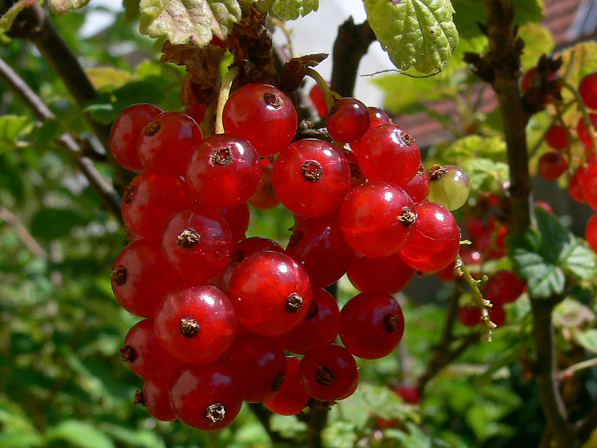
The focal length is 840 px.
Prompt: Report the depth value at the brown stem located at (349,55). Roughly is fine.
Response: ~0.13 m

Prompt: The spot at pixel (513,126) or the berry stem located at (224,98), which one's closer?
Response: the berry stem located at (224,98)

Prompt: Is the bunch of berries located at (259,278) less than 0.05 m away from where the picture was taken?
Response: no

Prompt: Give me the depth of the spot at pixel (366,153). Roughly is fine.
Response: ~0.10 m

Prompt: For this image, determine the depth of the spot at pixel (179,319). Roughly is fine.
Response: ~0.09 m

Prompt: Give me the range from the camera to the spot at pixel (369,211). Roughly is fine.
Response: ~0.09 m

